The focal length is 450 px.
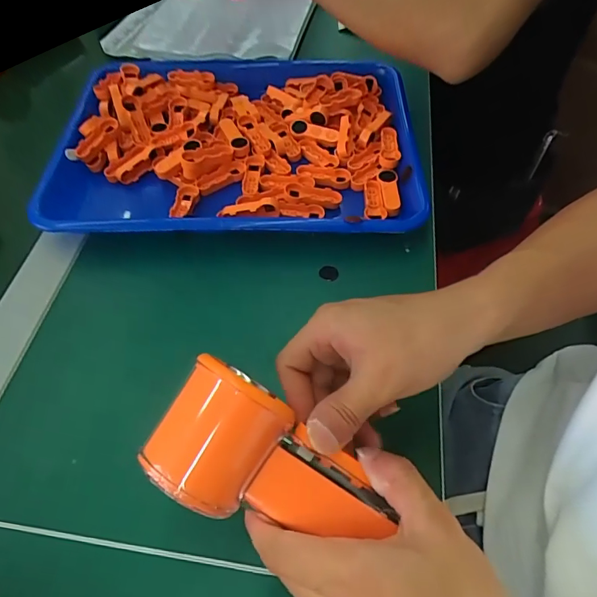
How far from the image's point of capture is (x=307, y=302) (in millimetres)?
352

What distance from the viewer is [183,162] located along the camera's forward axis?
0.397 m

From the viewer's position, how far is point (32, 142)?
0.830 m

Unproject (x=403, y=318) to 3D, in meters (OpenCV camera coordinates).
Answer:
(0.053, 0.010, 0.228)

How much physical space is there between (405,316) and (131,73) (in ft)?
1.304

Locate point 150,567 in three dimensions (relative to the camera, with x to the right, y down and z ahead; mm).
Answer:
(-82, 149, 249)

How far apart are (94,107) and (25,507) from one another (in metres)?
0.360

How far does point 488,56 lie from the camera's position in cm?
38.3

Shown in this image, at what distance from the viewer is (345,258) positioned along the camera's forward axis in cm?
37.2

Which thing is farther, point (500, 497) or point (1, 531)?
point (500, 497)

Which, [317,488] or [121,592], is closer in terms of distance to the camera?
[317,488]

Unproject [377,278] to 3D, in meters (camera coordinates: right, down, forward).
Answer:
(0.066, -0.017, 0.373)

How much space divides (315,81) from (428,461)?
1.243ft

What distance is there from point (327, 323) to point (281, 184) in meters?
0.208

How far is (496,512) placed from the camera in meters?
0.307

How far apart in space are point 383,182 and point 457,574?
12.08 inches

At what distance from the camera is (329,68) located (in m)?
0.477

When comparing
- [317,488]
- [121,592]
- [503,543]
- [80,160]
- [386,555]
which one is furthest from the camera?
[80,160]

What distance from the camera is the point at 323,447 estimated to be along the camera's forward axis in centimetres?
21.4

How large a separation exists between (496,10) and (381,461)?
0.357 metres

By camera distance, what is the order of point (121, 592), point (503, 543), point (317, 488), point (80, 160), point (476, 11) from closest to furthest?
1. point (317, 488)
2. point (121, 592)
3. point (503, 543)
4. point (476, 11)
5. point (80, 160)

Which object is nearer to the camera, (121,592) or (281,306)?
(121,592)

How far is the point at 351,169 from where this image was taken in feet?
1.361
